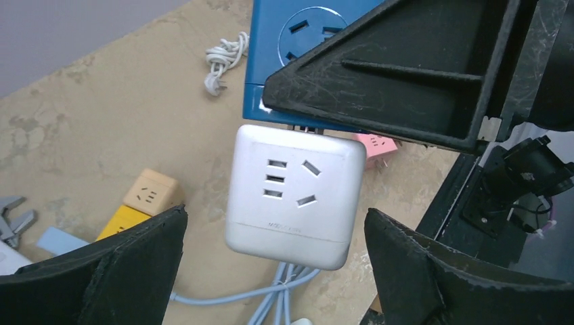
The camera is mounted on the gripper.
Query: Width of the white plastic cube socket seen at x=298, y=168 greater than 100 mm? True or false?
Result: False.
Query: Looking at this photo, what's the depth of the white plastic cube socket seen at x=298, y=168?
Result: 121 mm.
